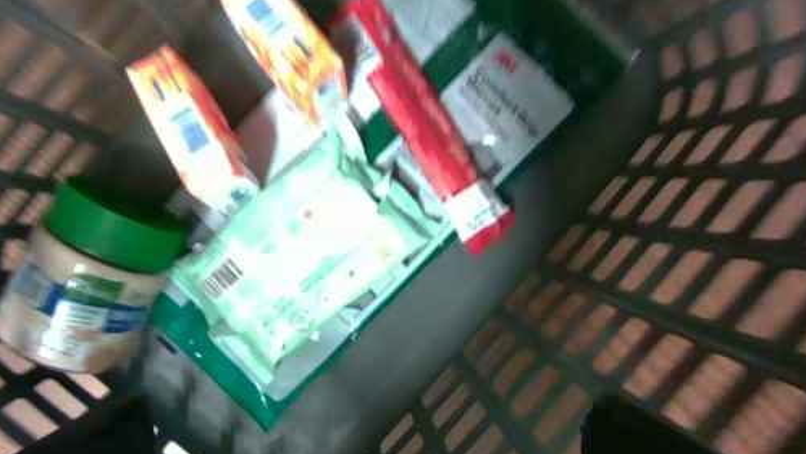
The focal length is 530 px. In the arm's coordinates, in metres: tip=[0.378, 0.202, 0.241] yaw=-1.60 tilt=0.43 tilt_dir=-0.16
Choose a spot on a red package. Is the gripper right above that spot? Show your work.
Red package: at (480, 215)
Going straight down, the gripper lands at: (341, 285)
Error right in the image: about 0.077 m
Error up in the image: about 0.039 m
Image right, in the arm's axes = (cos(yaw), sin(yaw)) = (cos(-1.60), sin(-1.60)) = (-0.029, -1.000)
Image up, in the arm's axes = (-sin(yaw), cos(yaw)) = (1.000, -0.029)
Move = error right * image right + error up * image up = 0.077 * (-0.029, -1.000) + 0.039 * (1.000, -0.029) = (0.037, -0.078) m
Goal = tip + move = (0.378, 0.202) + (0.037, -0.078) = (0.415, 0.124) m
Length of the move = sqrt(0.037^2 + (-0.078)^2) = 0.086 m
Lined up (within 0.02 m)? 0.086 >= 0.02, so no
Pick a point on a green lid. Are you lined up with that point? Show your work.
Green lid: at (110, 225)
Going straight down, the gripper lands at: (341, 285)
Error right in the image: about -0.108 m
Error up in the image: about 0.032 m
Image right, in the arm's axes = (cos(yaw), sin(yaw)) = (cos(-1.60), sin(-1.60)) = (-0.029, -1.000)
Image up, in the arm's axes = (-sin(yaw), cos(yaw)) = (1.000, -0.029)
Move = error right * image right + error up * image up = -0.108 * (-0.029, -1.000) + 0.032 * (1.000, -0.029) = (0.035, 0.107) m
Goal = tip + move = (0.378, 0.202) + (0.035, 0.107) = (0.413, 0.309) m
Length of the move = sqrt(0.035^2 + 0.107^2) = 0.113 m
Lined up (within 0.02 m)? 0.113 >= 0.02, so no
